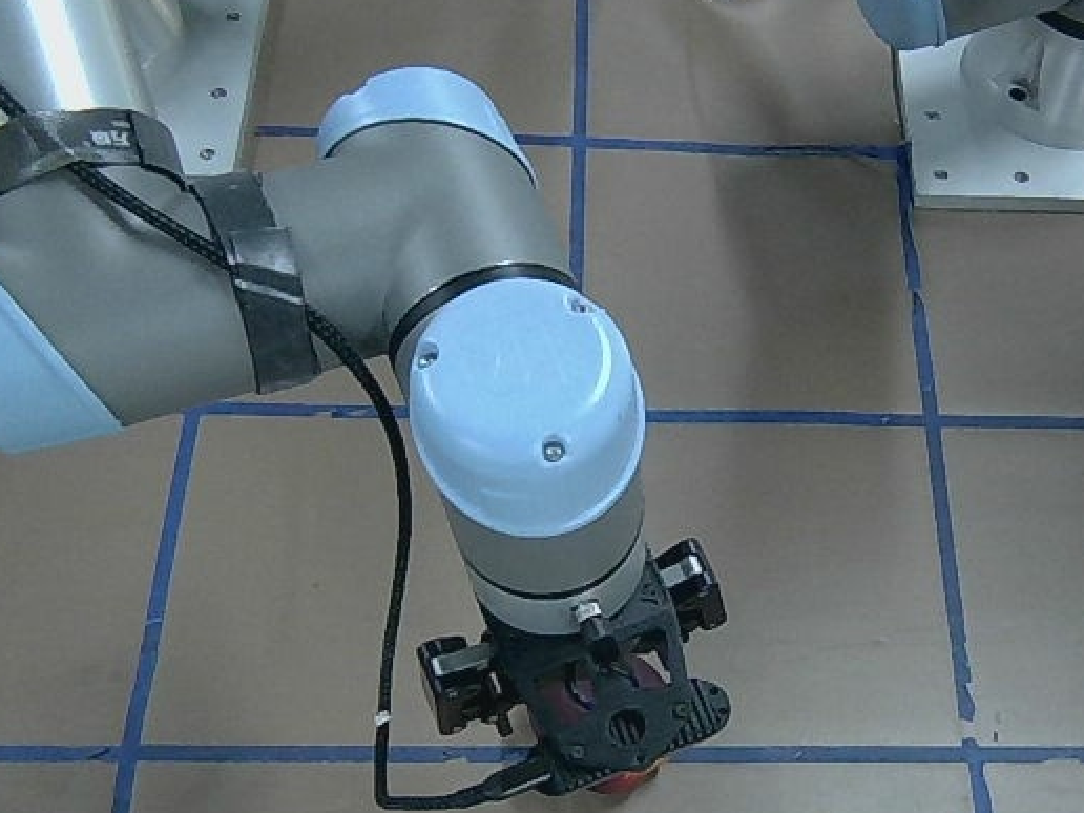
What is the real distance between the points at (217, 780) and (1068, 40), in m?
0.758
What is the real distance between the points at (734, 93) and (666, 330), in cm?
23.0
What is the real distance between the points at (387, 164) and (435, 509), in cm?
41.8
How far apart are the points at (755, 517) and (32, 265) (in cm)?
52.0
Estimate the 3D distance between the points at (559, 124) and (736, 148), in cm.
13.4
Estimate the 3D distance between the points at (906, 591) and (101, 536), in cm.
50.3
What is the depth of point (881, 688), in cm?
88.2
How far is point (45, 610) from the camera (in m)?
0.883
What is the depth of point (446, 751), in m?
0.852
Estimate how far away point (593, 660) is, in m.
0.594
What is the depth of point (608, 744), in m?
0.591
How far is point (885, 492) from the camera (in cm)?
95.3
